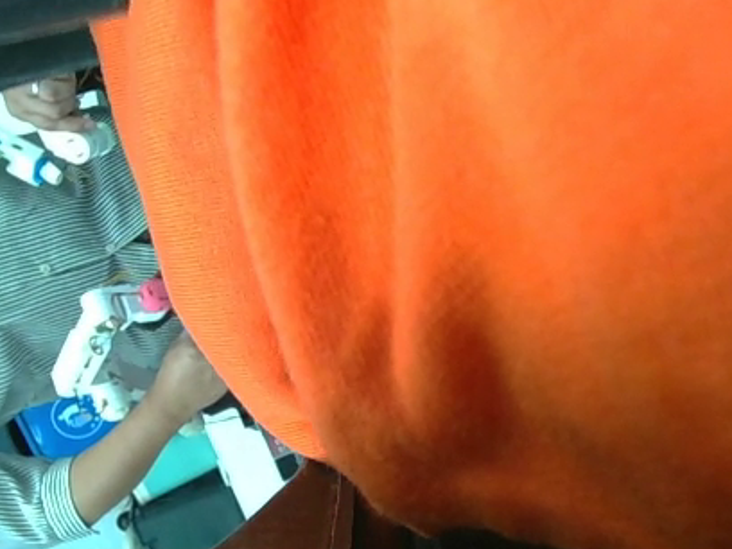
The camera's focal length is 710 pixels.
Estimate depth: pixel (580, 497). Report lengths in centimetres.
7.6 centimetres

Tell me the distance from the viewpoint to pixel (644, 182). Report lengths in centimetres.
6.5 centimetres

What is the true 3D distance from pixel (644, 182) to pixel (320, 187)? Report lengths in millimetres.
36 millimetres

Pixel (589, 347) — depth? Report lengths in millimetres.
69 millimetres

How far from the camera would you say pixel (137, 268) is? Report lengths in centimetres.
102.3 centimetres

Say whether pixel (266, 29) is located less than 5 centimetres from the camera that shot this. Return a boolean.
false

